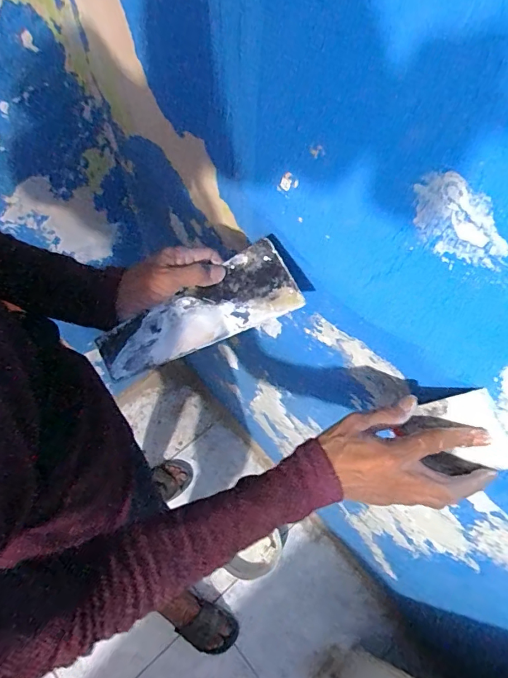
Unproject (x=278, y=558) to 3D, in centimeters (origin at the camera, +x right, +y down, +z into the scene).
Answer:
(7.0, 63.4, 125.7)

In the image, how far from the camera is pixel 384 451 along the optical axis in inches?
14.84

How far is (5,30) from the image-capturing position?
54.3cm

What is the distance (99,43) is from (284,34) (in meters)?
0.369

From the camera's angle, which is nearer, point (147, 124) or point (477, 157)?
point (477, 157)

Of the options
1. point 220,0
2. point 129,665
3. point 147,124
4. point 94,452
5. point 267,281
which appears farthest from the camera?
point 129,665

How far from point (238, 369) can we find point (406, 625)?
83.0 cm

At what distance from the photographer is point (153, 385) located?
151.5 centimetres

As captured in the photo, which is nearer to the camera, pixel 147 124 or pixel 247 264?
pixel 247 264

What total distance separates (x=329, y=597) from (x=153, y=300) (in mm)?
1157

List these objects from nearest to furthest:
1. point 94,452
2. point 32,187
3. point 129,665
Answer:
point 94,452
point 32,187
point 129,665

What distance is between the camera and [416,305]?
0.380 meters

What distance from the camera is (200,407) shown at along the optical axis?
4.885 ft

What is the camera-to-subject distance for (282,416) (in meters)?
0.944

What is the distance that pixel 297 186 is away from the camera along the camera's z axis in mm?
412

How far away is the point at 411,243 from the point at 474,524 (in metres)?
0.386

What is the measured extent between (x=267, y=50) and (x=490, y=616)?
839 millimetres

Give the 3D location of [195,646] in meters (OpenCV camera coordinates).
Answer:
(-0.160, 0.833, 1.180)

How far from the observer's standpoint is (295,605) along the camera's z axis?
48.80 inches

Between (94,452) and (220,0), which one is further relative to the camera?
(94,452)

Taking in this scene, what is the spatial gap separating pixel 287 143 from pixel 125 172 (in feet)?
1.628

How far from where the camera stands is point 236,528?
0.375m

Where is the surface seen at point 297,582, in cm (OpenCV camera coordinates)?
(12.7, 70.5, 126.0)
